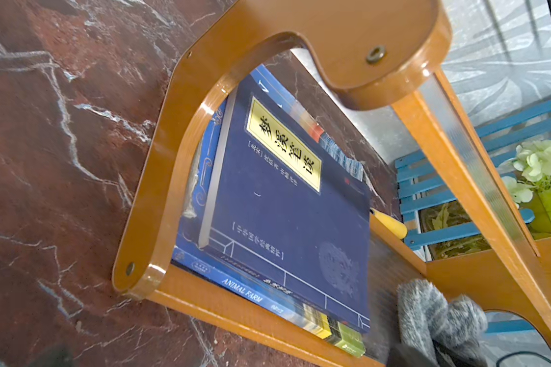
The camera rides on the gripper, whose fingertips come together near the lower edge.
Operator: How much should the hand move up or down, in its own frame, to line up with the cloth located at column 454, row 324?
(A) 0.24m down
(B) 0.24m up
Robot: (A)
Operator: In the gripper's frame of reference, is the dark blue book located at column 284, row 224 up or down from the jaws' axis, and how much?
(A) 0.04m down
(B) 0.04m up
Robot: (A)
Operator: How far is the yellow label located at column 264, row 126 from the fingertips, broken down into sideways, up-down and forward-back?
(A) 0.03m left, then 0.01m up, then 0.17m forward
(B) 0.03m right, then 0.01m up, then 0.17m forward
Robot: (B)
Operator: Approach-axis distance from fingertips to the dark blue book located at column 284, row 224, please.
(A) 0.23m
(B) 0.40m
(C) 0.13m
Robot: (C)
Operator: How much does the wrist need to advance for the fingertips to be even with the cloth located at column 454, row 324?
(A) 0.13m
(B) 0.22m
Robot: (B)
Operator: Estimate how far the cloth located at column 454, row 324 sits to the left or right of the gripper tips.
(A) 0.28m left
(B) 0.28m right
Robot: (B)
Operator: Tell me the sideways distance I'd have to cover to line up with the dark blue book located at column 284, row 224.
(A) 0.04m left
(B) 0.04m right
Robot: (B)
